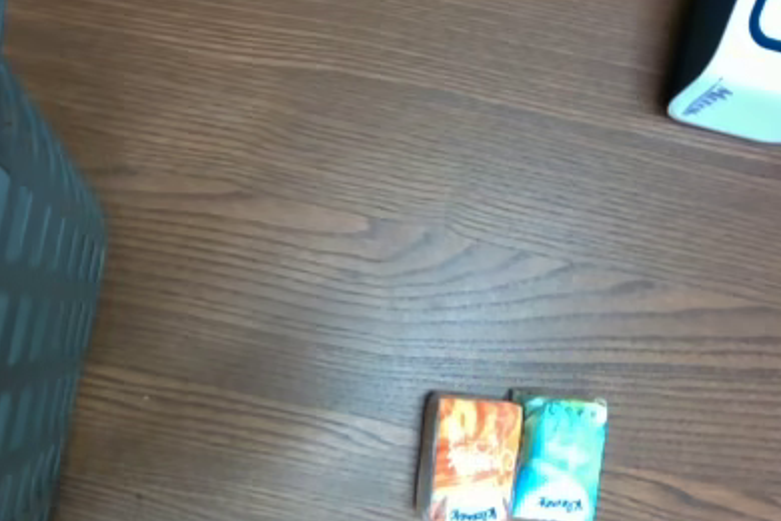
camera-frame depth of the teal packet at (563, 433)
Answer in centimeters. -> 37.7 cm
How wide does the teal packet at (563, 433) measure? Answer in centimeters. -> 4.8 cm
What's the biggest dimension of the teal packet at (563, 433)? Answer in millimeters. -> 70 mm
